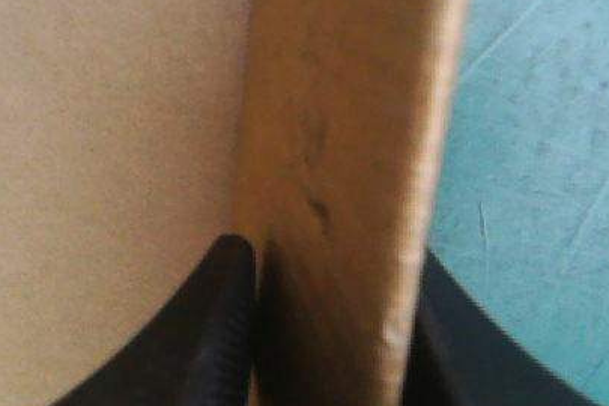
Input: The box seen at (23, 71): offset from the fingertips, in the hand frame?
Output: 2.6 inches left / 0.7 inches up / 2.3 inches forward
